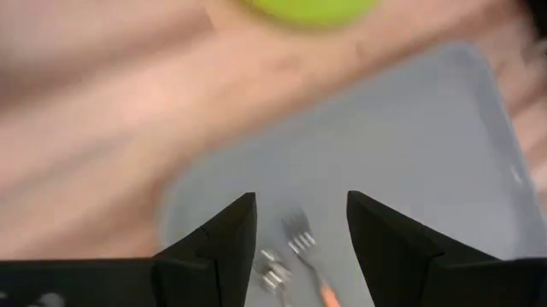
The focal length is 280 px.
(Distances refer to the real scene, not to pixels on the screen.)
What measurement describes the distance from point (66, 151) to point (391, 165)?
1.092 feet

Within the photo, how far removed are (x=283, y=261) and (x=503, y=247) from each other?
0.329 metres

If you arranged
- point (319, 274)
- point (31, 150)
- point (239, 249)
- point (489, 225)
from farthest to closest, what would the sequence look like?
point (489, 225) > point (319, 274) > point (31, 150) > point (239, 249)

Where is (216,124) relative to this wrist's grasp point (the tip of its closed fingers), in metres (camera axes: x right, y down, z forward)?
(-0.069, -0.051, 0.163)

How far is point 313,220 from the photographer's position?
0.300m

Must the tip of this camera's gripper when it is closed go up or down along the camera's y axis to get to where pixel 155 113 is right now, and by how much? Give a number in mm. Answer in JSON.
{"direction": "up", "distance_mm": 59}

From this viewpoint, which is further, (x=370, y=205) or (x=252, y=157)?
(x=252, y=157)

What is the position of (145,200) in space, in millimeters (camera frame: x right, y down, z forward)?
(-119, 41, 252)

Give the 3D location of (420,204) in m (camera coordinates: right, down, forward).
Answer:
(0.181, 0.060, 0.345)

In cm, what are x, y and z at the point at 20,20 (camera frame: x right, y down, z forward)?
(-21.0, -11.2, 22.6)

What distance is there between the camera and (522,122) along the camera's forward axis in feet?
1.338

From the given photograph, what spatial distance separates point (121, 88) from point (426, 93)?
0.348m

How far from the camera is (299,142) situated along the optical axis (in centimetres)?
29.7

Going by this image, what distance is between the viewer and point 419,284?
0.062m

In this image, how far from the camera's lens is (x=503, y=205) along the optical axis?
0.390 meters

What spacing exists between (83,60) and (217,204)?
0.174 meters

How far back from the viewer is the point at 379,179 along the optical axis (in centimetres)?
32.6

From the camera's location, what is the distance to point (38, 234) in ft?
0.744

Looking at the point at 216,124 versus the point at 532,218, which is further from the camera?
the point at 532,218

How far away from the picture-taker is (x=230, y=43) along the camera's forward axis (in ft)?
0.911

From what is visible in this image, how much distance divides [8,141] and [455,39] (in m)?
0.505

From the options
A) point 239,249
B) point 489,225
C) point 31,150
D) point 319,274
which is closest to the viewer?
point 239,249

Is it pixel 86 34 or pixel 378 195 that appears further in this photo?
pixel 378 195

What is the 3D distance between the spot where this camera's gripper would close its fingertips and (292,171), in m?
0.185

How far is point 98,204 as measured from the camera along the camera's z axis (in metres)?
0.240

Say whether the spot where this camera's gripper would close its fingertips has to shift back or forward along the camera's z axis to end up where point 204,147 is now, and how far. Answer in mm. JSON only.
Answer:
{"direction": "forward", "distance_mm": 159}

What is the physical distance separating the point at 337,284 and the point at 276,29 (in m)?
0.287
